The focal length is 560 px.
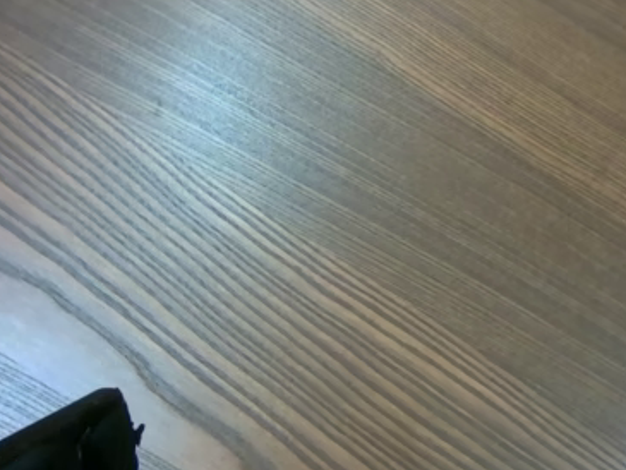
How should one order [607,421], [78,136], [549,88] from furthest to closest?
[78,136]
[549,88]
[607,421]

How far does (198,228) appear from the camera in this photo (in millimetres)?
351

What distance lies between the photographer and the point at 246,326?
1.117 feet

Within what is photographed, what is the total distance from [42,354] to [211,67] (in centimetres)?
19.7

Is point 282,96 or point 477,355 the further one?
point 282,96

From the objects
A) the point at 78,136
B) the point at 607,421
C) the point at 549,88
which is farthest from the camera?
the point at 78,136

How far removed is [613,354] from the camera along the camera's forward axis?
1.040 ft

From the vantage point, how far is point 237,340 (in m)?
0.340

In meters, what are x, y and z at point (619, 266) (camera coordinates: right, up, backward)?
(0.192, -0.020, -0.323)

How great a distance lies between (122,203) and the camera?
1.173 ft

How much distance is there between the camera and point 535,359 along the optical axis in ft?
1.054

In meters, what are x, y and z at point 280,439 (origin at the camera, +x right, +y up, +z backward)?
(-0.017, -0.118, -0.330)

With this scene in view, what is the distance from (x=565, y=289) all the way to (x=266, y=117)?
0.704 ft

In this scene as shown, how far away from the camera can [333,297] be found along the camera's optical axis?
33.8 centimetres

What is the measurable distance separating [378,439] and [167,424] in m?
0.121

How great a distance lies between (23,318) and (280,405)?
0.517 ft

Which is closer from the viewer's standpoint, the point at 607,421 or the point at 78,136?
the point at 607,421

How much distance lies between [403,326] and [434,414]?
2.13 inches

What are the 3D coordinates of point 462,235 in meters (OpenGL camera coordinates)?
(0.092, -0.001, -0.336)

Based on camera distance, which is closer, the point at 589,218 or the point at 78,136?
the point at 589,218

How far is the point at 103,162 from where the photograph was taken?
0.362m

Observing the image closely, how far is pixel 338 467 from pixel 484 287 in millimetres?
135

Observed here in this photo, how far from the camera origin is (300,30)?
1.194ft
